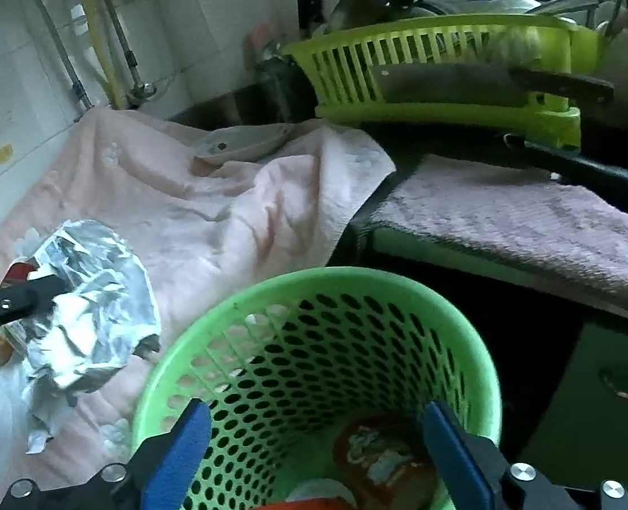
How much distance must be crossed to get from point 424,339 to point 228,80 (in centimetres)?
72.2

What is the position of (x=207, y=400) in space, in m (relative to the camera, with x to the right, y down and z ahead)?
(-0.105, 0.138, 0.305)

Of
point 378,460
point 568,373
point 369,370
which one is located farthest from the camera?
point 369,370

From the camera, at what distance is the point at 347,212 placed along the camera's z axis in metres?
0.33

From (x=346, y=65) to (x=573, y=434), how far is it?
0.55m

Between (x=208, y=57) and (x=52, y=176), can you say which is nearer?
(x=52, y=176)

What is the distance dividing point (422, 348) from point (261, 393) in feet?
0.61

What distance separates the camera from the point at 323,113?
1.759ft

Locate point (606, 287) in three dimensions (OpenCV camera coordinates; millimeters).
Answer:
(206, 12, 182)

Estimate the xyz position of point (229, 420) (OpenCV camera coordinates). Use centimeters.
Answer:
(-9.0, 17.3, 33.1)

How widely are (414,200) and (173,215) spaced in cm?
32.6

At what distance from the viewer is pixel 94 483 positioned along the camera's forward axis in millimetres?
58

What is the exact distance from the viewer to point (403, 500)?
10.39 inches

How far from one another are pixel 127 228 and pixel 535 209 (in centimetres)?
54.8

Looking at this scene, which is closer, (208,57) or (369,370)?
(369,370)

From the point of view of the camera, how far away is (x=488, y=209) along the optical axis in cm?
27.7

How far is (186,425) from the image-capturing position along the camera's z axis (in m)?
0.09

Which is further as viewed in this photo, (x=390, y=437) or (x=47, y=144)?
(x=47, y=144)

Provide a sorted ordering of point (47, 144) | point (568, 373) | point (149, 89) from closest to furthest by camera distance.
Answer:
point (568, 373) → point (47, 144) → point (149, 89)

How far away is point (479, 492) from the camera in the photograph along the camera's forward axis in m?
0.06

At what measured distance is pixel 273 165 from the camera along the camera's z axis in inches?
15.77

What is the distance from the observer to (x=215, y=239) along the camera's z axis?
0.35 meters

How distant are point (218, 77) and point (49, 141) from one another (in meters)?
0.41
